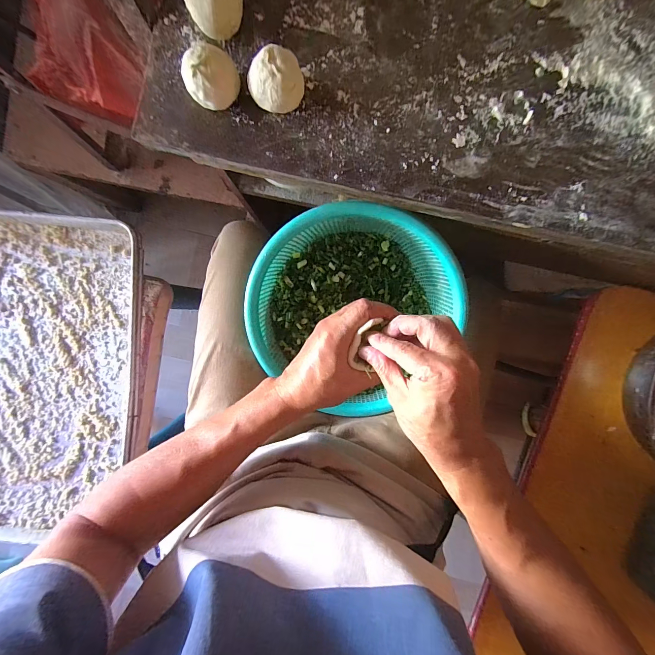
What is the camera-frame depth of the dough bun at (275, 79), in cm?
28.8
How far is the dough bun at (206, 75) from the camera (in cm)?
28.9
